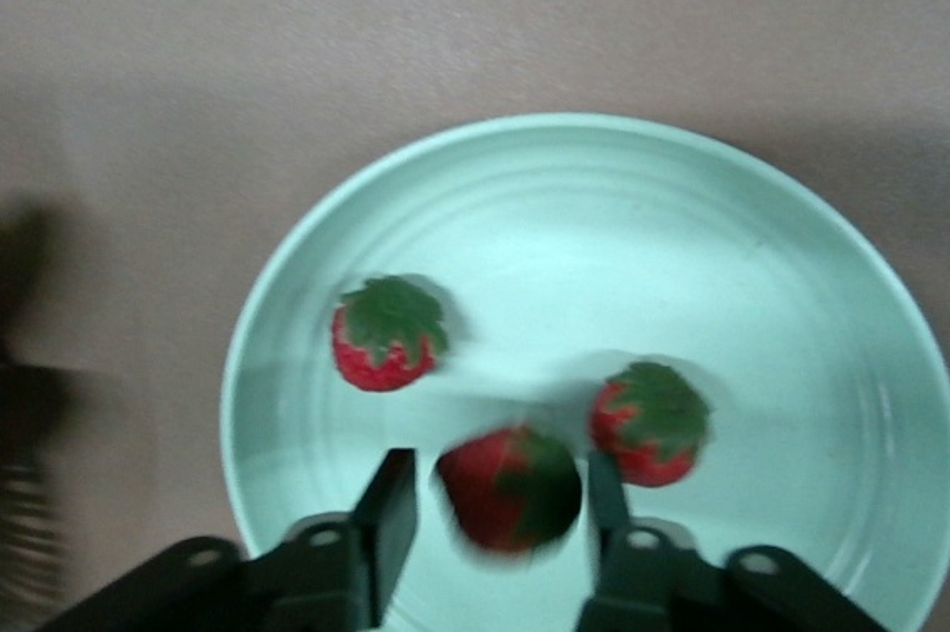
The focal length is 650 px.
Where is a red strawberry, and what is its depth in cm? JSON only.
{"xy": [648, 417], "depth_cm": 17.3}
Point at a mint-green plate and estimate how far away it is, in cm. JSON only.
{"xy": [586, 243], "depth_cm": 17.8}
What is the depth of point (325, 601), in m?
0.09
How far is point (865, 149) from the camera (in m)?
0.17
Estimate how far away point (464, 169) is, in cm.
17.0
